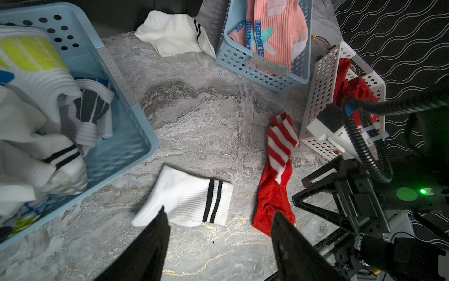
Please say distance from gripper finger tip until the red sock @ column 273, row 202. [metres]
0.276 meters
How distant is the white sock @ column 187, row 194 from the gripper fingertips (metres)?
0.198 meters
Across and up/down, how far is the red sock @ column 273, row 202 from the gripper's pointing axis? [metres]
0.111 meters right, then 0.184 meters down
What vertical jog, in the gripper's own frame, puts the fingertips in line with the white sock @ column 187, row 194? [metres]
0.127 meters down
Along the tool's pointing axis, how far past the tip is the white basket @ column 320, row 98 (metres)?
0.334 meters
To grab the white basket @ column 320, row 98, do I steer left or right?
right
